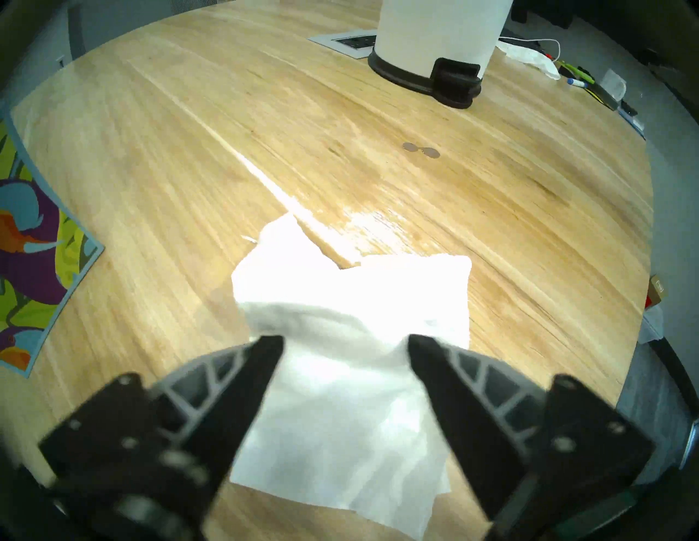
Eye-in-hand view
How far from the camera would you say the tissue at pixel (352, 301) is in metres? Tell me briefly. Close to 0.114 metres.
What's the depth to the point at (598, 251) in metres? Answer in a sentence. I'd estimate 0.227 metres.
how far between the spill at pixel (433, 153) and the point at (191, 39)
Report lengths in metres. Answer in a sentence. I'd say 0.491 metres.
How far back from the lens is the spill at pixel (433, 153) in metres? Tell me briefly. 0.263 metres from the camera.
